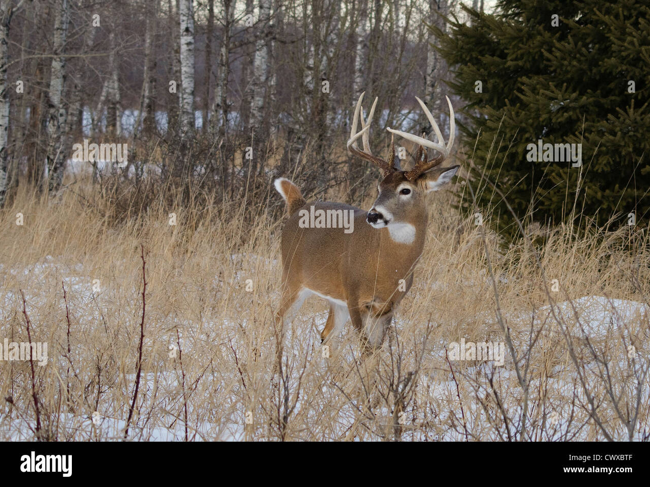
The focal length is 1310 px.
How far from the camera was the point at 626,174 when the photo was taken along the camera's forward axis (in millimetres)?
11818

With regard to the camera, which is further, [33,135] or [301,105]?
[33,135]

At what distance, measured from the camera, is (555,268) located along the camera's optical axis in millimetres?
11295

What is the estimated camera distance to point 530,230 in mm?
13029

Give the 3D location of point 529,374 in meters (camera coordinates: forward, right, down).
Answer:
(8.08, 1.27, 0.81)

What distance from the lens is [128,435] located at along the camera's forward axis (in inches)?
236

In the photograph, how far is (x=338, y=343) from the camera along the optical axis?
29.1 ft

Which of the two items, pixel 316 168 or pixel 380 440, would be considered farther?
pixel 316 168

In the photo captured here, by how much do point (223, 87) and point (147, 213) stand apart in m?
4.43

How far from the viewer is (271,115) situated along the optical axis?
2072cm

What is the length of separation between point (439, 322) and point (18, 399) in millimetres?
3686

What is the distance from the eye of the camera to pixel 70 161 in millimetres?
32131

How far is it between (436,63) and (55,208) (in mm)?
12716

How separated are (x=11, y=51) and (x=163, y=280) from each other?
23.2 m

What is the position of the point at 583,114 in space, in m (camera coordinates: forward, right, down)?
(11.83, 2.34, -1.17)

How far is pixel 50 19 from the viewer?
2683 centimetres

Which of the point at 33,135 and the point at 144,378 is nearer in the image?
the point at 144,378

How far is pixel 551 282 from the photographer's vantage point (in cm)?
1091

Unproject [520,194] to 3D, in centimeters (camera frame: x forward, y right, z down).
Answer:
(1287, 192, -48)

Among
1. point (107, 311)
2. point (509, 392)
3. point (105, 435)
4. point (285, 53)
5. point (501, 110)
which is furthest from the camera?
point (285, 53)

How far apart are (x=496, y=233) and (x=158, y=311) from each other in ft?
16.0

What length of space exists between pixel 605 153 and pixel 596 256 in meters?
1.00

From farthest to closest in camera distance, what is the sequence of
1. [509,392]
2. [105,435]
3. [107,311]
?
[107,311] → [509,392] → [105,435]
